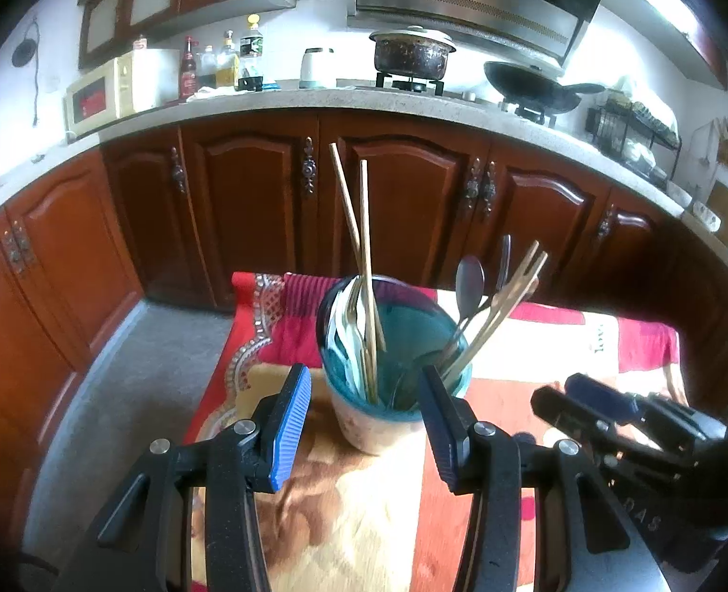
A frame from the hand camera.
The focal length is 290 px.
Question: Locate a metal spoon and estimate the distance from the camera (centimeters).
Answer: (470,282), 22.3 centimeters

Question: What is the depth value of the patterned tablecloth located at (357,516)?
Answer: 21.3 centimeters.

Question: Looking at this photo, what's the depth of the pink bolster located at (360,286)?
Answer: Not found.

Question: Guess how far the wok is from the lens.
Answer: 58.0 centimeters.

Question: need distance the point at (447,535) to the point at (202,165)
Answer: 91.7 centimeters.

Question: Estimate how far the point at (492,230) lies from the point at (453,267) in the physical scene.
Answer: 15.9 centimeters.

